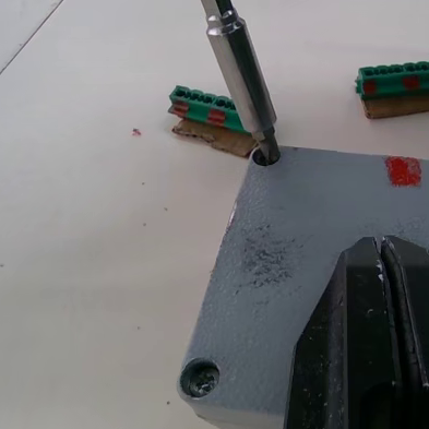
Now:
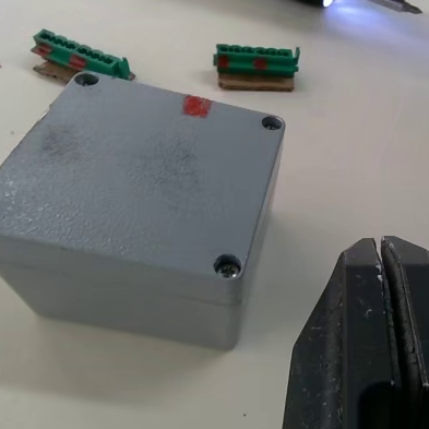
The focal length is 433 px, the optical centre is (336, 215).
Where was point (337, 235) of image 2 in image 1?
out of view
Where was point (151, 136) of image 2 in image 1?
[365, 225]
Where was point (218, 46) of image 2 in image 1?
[362, 70]
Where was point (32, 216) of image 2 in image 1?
[261, 372]
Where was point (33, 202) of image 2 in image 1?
[256, 349]
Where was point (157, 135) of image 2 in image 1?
[372, 222]
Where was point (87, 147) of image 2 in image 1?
[295, 254]
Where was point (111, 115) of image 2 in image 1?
[308, 201]
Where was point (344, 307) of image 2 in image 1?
on the gripper
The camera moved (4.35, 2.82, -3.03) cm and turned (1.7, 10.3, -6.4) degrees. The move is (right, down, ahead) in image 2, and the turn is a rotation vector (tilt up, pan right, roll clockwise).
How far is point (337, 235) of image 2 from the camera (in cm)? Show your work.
In image 1: out of view, so can't triangulate
Estimated depth ≈ 17.5 cm
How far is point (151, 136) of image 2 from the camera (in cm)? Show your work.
In image 1: (365, 225)
Lens distortion: small
Without the rotation = (365, 225) rotated by (-1.7, -10.3, 6.4) degrees = (285, 237)
Shift in x = 285 - 151 = 134 px
Pixels from centre = 285 - 336 = -51 px
Depth = (focal length * move right - pixels from centre * move ahead) / shift = (433 * 4.35 - (-51) * (-3.03)) / 134 = (1883.55 - 154.53) / 134 = 1729.02 / 134 = 12.9 cm
